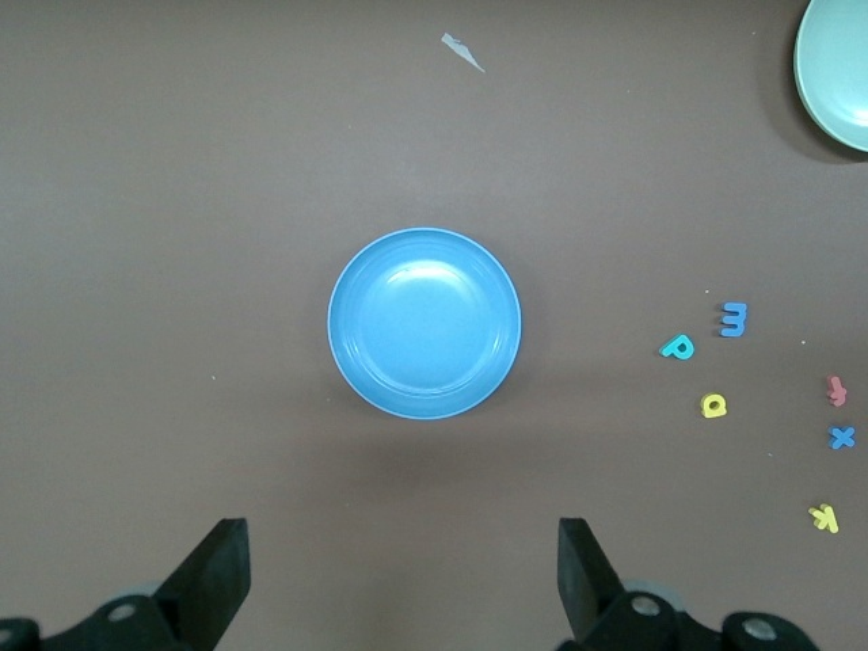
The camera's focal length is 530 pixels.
Q: How far does the hand need to go straight ahead to be even with the blue plate near <423, 308>? In centimetres, please. A rough figure will do. Write numbers in words.
A: Thirty-nine centimetres
Q: Follow the gripper's pointing line: does it get within 2.6 centimetres of the blue plate near <423, 308>? Reply YES or NO.
A: NO
